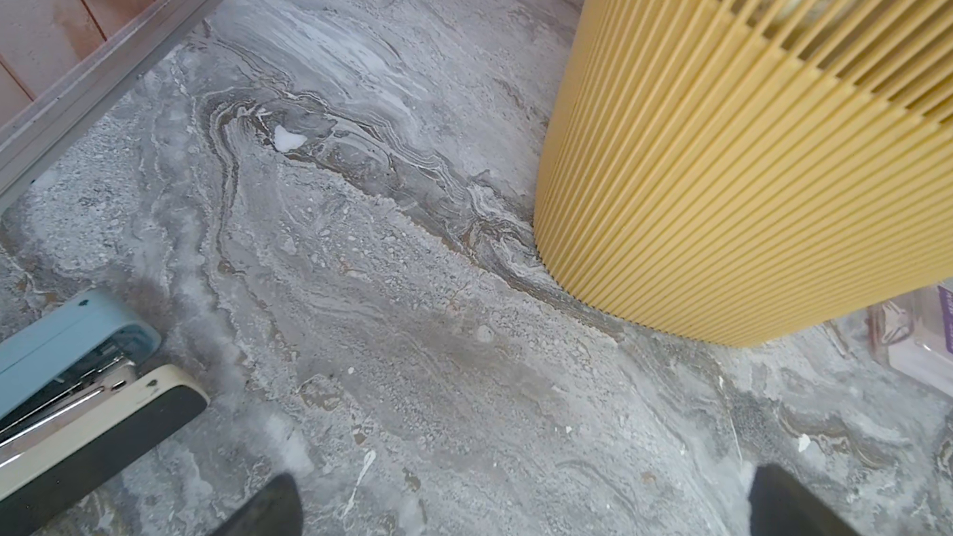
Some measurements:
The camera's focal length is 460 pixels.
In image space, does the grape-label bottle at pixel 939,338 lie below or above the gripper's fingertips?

above

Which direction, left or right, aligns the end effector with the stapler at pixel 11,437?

left

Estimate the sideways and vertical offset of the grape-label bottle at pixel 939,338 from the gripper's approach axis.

right 282 mm, down 108 mm

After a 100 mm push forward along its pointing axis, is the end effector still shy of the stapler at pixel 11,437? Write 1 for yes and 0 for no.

0

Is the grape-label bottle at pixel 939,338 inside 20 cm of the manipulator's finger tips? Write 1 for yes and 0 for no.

0

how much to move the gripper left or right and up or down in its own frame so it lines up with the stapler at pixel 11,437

left 207 mm, down 64 mm

